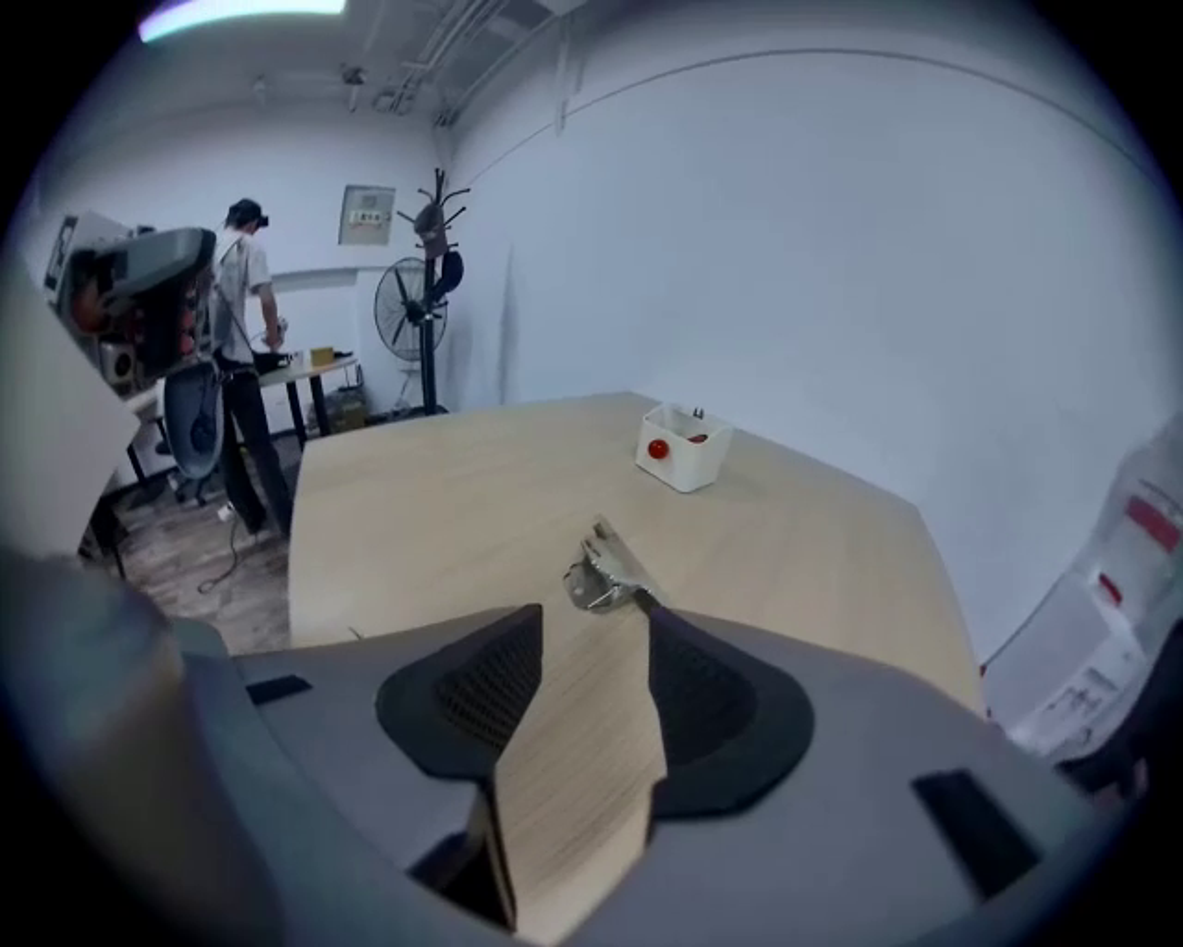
- Does the box measure wider than 30 cm across? Reply YES or NO.
- NO
- In this picture, how far from the camera is the box?
- 40.0 cm
